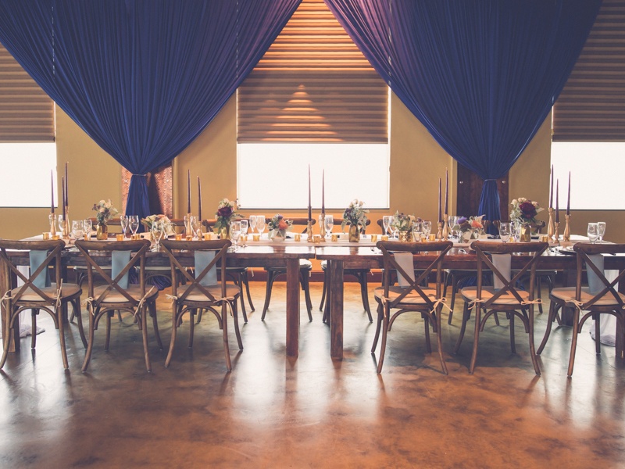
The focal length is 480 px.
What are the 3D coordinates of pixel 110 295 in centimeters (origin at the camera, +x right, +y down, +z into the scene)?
(-134, 40, 324)

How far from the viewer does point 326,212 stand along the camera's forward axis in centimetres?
603

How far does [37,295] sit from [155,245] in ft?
2.71

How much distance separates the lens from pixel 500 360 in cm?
330

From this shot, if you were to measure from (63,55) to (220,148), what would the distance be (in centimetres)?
203

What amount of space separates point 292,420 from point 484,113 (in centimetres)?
443

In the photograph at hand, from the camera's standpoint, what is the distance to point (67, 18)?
5588 mm

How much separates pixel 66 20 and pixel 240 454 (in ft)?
17.9

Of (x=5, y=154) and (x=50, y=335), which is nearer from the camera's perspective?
(x=50, y=335)

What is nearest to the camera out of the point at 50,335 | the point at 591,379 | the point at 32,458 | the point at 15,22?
the point at 32,458

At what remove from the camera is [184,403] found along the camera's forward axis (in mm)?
2635

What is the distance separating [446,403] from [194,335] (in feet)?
6.83

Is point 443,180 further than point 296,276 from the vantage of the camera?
Yes

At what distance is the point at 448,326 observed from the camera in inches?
163

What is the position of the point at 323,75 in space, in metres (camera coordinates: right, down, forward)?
(0.13, -1.91, 5.83)

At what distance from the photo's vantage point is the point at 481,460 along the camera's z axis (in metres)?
2.09

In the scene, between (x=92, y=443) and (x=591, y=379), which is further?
(x=591, y=379)

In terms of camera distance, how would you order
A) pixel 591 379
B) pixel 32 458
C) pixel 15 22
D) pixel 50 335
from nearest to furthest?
pixel 32 458 → pixel 591 379 → pixel 50 335 → pixel 15 22

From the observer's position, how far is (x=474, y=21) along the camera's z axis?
5489 millimetres

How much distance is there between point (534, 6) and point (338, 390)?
4967 millimetres

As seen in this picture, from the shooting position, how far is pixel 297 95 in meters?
5.86

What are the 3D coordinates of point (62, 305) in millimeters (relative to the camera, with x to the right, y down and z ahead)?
(-1627, 460, 3175)

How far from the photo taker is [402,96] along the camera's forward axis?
5602mm
